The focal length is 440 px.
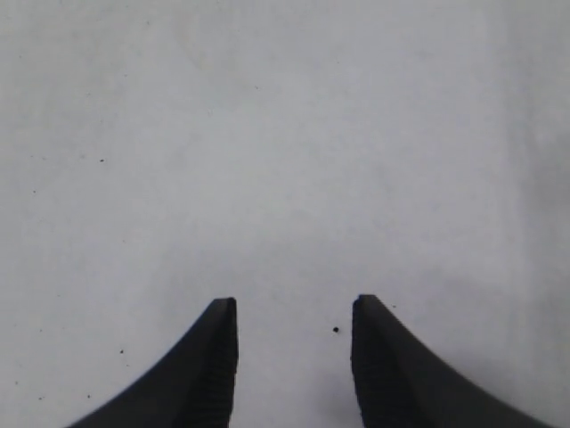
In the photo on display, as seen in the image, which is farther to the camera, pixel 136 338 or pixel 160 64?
pixel 160 64

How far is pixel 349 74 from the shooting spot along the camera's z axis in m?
0.204

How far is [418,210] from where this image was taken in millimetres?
168

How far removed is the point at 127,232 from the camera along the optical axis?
0.738 feet

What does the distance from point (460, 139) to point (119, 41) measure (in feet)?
0.747

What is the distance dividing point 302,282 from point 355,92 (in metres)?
0.089

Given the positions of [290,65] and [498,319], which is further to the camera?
[290,65]

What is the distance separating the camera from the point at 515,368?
0.138 m

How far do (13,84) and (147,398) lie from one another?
331 mm

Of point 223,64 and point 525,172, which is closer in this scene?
point 525,172

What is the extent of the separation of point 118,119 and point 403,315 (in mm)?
197

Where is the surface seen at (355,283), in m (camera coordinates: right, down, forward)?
(0.025, 0.034, 0.168)

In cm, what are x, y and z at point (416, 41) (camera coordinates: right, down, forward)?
(5.6, -6.9, 19.6)

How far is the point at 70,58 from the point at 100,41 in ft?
0.087

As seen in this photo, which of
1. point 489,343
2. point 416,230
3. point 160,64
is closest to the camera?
point 489,343

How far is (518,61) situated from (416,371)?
0.468ft

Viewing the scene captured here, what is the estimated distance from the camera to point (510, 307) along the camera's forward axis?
14.4cm

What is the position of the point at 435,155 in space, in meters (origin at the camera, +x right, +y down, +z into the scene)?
(0.058, -0.016, 0.173)

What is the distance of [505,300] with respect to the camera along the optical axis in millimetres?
146

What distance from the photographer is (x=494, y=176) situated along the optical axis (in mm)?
161

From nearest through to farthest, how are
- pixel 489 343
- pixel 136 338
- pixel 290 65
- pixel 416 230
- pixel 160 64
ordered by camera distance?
pixel 489 343 → pixel 416 230 → pixel 136 338 → pixel 290 65 → pixel 160 64

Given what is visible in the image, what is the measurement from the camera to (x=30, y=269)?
0.801 ft

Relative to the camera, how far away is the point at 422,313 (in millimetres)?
154
